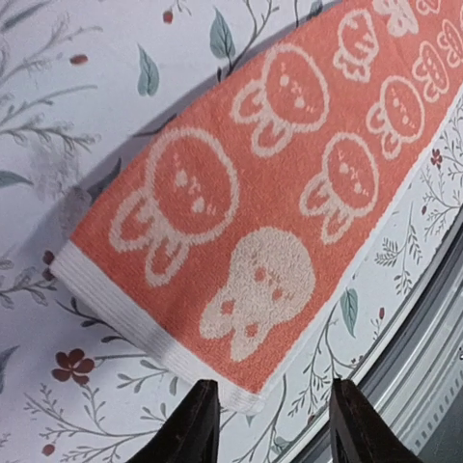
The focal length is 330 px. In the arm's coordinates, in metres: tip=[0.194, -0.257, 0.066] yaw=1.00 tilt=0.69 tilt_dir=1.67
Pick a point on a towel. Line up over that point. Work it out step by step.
Towel: at (217, 251)
Spot straight below the gripper: (207, 336)
Error right in the image: about 0.007 m
Error up in the image: about 0.039 m
Image right, in the arm's axes = (cos(yaw), sin(yaw)) = (cos(1.00), sin(1.00)) = (0.540, 0.841)
Image up, in the arm's axes = (-sin(yaw), cos(yaw)) = (-0.841, 0.540)
Move = error right * image right + error up * image up = 0.007 * (0.540, 0.841) + 0.039 * (-0.841, 0.540) = (-0.029, 0.027) m
Target = tip + move = (0.194, -0.257) + (-0.029, 0.027) = (0.165, -0.230) m
Length of the move = sqrt((-0.029)^2 + 0.027^2) = 0.040 m
Lined up before the move (within 0.02 m)? 0.040 >= 0.02, so no
